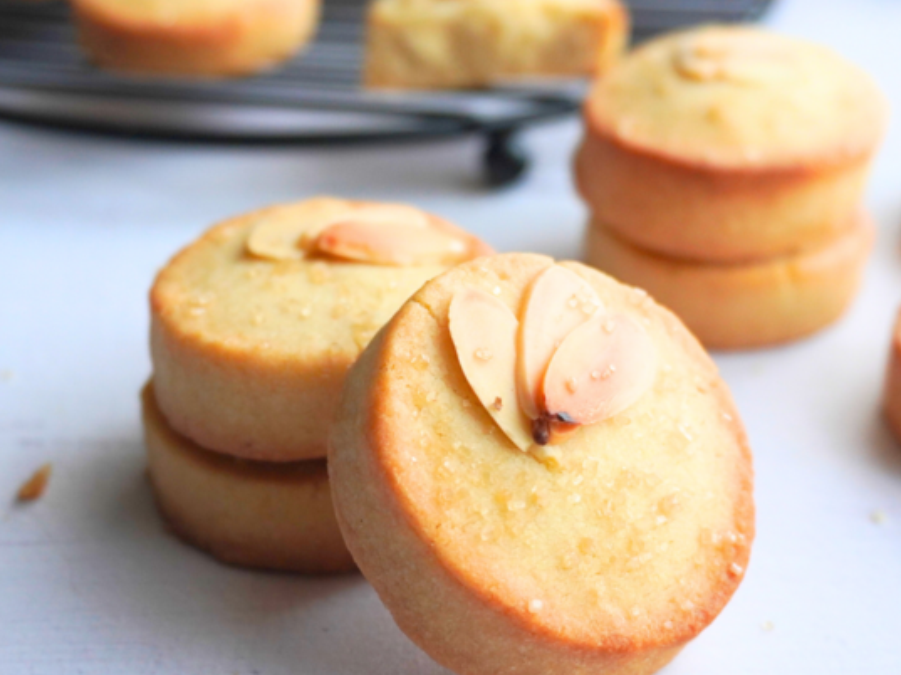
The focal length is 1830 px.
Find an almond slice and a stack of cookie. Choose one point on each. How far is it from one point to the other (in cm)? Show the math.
Almond slice: pixel (490, 358), depth ≈ 20.6 cm
Stack of cookie: pixel (274, 366), depth ≈ 21.8 cm
Difference in the image plane ≈ 2.6 cm
Depth difference = 21.8 - 20.6 = 1.2 cm
Straight-line distance = √(difference in the image plane² + depth difference²) = √(2.6² + 1.2²) = 2.9 cm
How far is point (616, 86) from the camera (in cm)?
28.2
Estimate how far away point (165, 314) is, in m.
0.227
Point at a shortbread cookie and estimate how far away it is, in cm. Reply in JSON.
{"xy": [544, 477], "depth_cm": 20.3}
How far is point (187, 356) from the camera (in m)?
0.222
